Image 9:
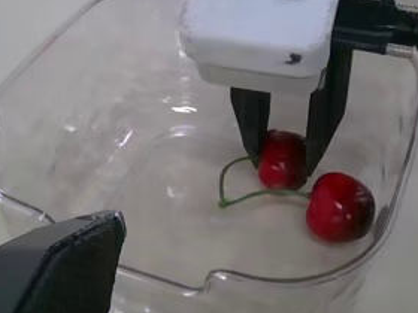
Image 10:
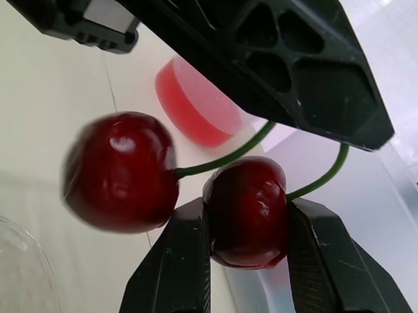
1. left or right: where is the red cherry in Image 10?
left
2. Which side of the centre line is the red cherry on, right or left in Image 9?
right
